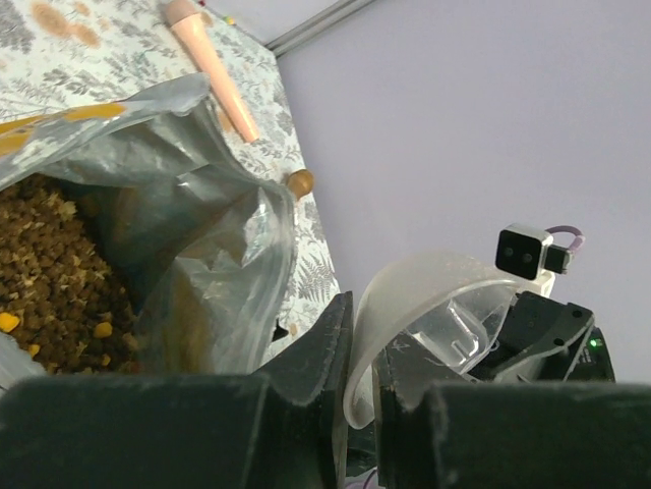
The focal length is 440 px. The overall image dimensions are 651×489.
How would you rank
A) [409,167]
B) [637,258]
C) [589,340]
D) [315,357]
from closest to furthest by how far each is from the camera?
1. [315,357]
2. [589,340]
3. [637,258]
4. [409,167]

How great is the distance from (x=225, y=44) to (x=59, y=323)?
0.694 meters

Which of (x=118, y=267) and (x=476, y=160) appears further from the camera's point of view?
(x=476, y=160)

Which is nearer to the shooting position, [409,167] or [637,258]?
[637,258]

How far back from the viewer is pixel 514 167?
2.554 feet

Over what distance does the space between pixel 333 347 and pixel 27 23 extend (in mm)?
577

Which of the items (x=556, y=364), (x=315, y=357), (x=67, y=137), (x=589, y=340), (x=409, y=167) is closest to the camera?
(x=315, y=357)

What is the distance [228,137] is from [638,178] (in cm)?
69.0

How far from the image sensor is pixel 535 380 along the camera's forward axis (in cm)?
31.0

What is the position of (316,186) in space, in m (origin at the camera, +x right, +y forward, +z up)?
(-0.016, 0.974, 0.127)

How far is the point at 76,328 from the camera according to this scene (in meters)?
0.286

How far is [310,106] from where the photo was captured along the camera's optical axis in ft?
3.219

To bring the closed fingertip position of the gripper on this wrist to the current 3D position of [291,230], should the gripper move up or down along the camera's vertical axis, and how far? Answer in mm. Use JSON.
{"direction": "up", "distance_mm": 29}

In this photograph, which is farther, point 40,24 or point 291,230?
point 40,24

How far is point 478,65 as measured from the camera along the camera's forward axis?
807 mm

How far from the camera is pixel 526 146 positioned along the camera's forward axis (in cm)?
76.8

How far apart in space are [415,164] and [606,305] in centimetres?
43.4

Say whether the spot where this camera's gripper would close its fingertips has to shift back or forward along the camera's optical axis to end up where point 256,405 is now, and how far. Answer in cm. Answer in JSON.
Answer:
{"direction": "back", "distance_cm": 11.5}

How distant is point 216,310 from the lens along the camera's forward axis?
0.825 feet

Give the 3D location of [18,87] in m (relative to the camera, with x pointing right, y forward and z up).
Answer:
(-0.306, 0.468, 0.158)

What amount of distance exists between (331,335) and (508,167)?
0.778 metres

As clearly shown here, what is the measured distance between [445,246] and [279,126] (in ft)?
1.356

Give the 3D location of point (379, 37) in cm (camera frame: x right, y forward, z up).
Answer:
(11.4, 90.0, 42.9)

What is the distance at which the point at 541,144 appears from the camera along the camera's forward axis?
75.6cm

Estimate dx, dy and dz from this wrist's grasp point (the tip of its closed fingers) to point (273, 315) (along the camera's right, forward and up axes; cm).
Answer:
(-4.1, 9.6, -1.9)

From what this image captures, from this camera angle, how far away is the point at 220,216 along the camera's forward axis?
30.6 cm

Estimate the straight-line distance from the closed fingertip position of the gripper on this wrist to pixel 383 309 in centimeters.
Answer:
3.4
